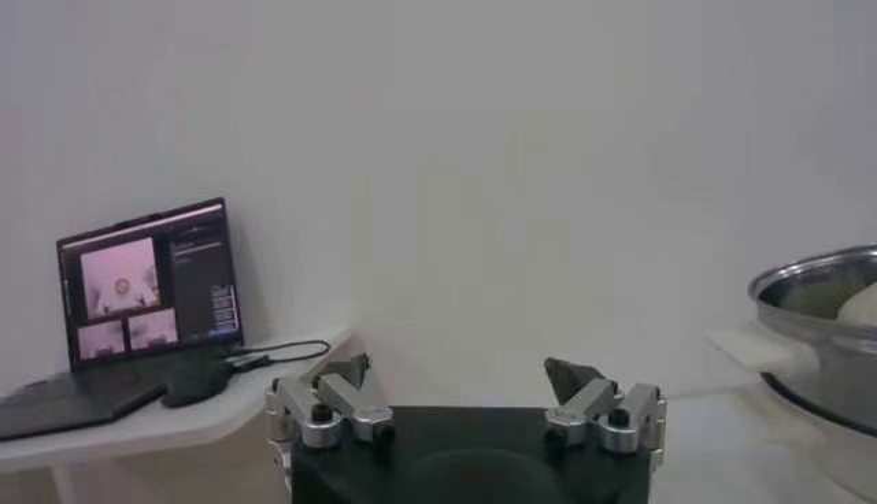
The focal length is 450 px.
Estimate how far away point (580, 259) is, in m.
0.709
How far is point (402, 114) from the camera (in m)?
0.732
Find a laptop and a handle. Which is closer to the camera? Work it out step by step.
Laptop: pixel (147, 269), depth ≈ 77.9 cm
Handle: pixel (765, 352), depth ≈ 33.3 cm
Depths: 33.3 < 77.9
Answer: handle
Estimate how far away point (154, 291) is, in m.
0.773
